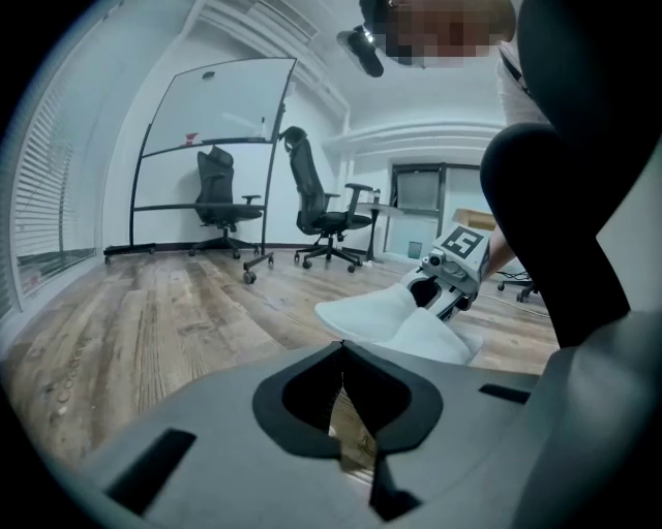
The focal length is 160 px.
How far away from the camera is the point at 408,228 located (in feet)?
8.469

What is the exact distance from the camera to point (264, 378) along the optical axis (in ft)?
0.200

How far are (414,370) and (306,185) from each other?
1.265 m

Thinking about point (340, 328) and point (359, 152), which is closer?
point (340, 328)

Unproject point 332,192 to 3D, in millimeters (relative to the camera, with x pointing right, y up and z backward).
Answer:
(-69, 1452, -2988)

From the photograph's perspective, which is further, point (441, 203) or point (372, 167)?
point (372, 167)

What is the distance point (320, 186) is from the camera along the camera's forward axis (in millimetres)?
1076

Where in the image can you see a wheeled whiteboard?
(212, 113)

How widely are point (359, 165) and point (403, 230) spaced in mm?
1501

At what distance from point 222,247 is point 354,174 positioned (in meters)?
2.559

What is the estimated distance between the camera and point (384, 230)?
8.791 ft

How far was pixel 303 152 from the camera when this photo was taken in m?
0.960

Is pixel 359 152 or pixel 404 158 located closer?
pixel 404 158

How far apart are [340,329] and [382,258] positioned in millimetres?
2350

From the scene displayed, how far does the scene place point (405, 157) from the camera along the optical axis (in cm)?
222.5

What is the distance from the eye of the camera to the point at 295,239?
252.2 centimetres

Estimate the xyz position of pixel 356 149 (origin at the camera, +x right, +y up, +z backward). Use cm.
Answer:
(37.7, 214.0, -249.8)

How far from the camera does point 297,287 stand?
2.376 feet
